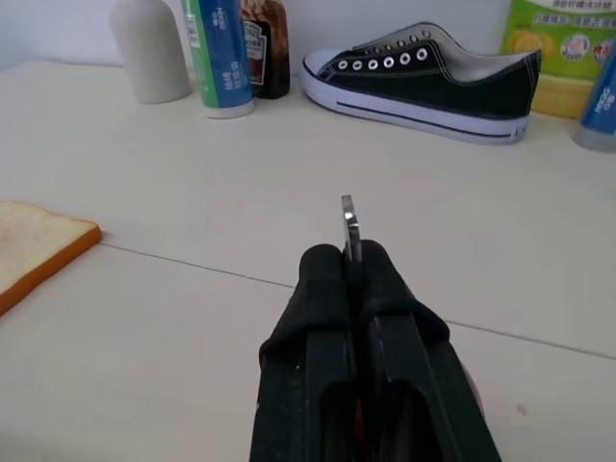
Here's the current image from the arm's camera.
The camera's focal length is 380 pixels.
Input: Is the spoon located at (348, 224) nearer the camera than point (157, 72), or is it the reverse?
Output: The spoon located at (348, 224).
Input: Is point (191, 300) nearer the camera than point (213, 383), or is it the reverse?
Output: Point (213, 383).
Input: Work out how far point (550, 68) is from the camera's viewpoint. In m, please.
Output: 0.377 m.
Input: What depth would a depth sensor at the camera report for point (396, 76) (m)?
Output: 0.397 m.
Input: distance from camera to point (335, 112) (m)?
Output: 0.437 m.
